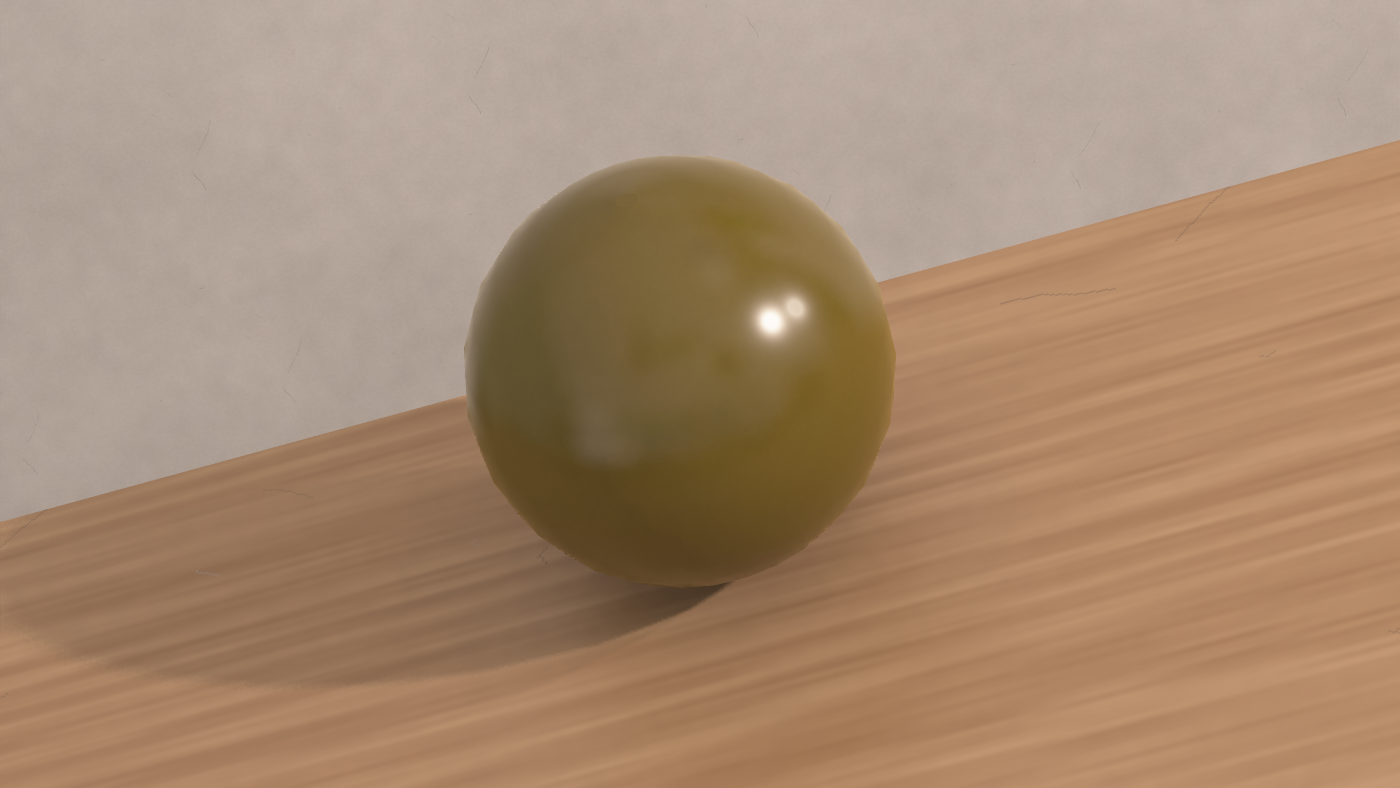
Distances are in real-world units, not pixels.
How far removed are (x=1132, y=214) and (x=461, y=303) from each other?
338 millimetres

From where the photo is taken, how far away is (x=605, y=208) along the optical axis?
376 mm

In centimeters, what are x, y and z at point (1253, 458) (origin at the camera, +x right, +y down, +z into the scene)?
(7.4, 0.9, 39.7)

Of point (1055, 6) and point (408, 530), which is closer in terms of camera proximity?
point (408, 530)

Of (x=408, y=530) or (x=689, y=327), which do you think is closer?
(x=689, y=327)

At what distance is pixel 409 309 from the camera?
75.6cm

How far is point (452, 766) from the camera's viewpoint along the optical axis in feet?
1.27

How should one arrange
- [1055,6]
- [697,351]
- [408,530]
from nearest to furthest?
[697,351] < [408,530] < [1055,6]

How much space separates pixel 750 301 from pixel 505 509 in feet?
0.24

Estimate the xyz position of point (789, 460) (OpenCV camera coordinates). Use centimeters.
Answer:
(1.1, 0.8, 37.1)

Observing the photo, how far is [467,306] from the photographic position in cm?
75.8

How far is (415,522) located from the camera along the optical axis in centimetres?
42.7

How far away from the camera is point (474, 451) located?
0.44 m

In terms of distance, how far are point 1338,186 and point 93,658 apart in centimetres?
19.2

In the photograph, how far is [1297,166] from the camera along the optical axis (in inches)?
30.17

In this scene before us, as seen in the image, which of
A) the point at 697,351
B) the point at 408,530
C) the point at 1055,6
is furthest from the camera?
the point at 1055,6

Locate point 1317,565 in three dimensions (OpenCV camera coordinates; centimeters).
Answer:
(7.8, 2.2, 38.0)

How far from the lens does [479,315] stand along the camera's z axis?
1.260 feet

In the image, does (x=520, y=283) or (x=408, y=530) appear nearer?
(x=520, y=283)

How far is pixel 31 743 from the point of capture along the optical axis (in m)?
0.41

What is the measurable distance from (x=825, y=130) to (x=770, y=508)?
375mm

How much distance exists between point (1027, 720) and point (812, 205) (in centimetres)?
7.2
